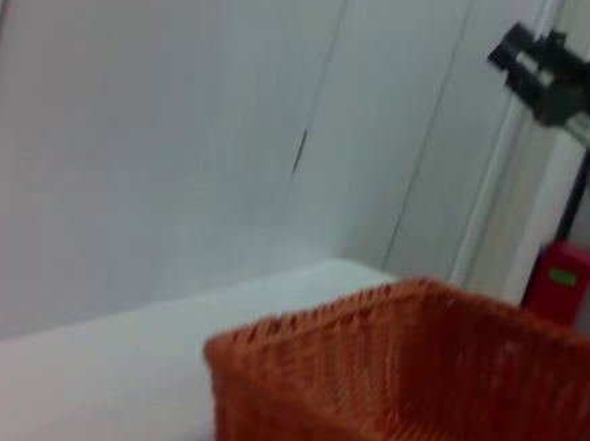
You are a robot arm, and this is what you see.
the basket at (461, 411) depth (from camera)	580 millimeters
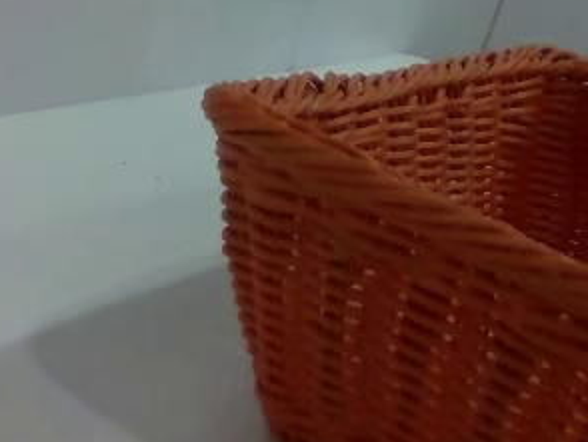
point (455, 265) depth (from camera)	324 millimeters
